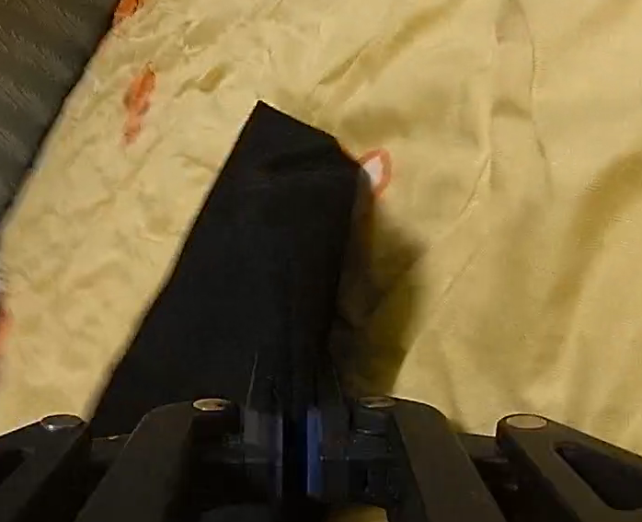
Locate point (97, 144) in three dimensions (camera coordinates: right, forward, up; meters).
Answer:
(-0.164, 0.485, 0.085)

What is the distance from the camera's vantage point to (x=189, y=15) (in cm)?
42.0

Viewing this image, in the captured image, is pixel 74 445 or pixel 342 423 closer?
pixel 74 445

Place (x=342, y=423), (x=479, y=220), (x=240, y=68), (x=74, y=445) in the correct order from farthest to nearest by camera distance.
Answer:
1. (x=240, y=68)
2. (x=479, y=220)
3. (x=342, y=423)
4. (x=74, y=445)

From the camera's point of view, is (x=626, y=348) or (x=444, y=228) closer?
(x=626, y=348)

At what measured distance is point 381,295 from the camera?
15.1 centimetres

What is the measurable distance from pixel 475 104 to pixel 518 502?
0.305 feet

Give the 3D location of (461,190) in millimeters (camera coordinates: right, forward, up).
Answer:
(29, 140, 14)

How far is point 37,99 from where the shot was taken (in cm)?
114.1

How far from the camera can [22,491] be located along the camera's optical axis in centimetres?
6.7

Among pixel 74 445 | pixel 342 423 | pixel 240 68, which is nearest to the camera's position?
pixel 74 445

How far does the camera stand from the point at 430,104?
16.0 centimetres

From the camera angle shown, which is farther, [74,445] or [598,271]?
[598,271]

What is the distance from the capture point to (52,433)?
8.2 cm

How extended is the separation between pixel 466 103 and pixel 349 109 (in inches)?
1.97

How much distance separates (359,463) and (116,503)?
0.124 feet

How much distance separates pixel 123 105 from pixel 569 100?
405 millimetres

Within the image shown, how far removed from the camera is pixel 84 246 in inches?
15.02

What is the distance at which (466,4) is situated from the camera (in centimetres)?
16.4

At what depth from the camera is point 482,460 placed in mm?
85

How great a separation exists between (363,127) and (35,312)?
31.5 cm

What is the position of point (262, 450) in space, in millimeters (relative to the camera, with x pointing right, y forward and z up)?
(-8, 95, -27)

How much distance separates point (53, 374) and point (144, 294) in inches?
4.06
